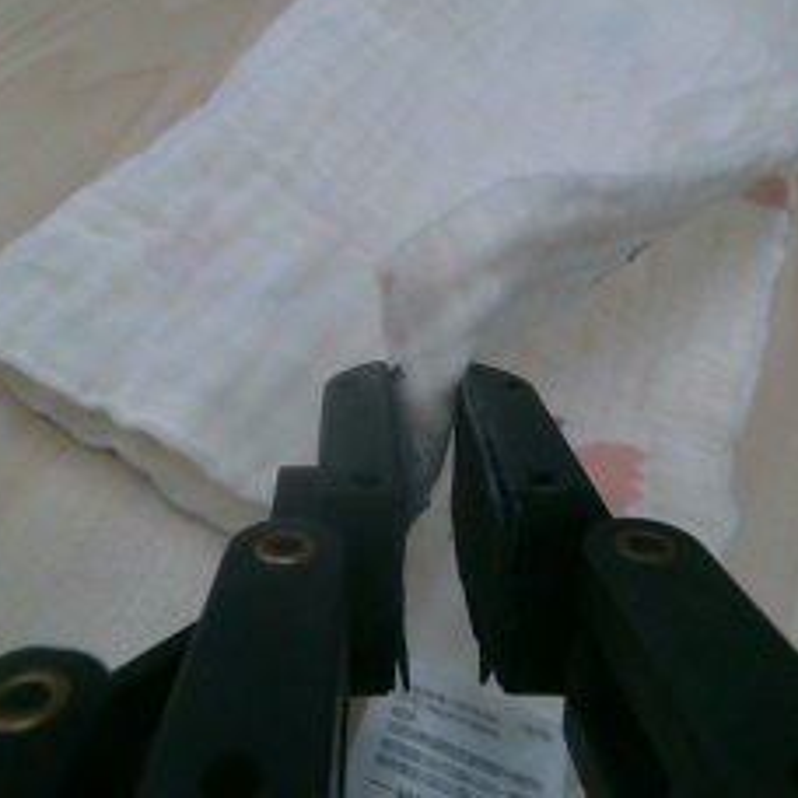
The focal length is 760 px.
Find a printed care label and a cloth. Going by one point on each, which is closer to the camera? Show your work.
Printed care label: pixel (449, 736), depth: about 11.7 cm
Cloth: pixel (495, 124), depth: about 18.6 cm
Depths: 11.7 < 18.6
Closer: printed care label
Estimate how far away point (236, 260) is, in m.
0.15
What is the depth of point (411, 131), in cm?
18.0
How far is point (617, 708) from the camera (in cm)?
6.4
